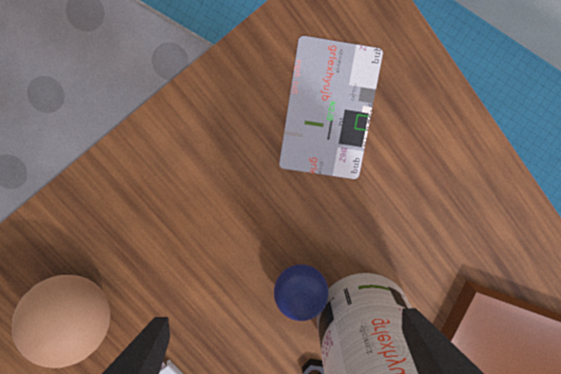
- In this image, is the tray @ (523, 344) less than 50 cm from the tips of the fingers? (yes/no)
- yes
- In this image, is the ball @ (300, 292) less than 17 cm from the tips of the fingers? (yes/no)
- yes
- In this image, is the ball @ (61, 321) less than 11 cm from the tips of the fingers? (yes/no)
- no
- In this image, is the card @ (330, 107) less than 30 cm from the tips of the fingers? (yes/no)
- yes
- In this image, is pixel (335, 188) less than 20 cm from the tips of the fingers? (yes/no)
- yes
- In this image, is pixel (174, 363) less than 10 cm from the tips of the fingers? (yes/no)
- no
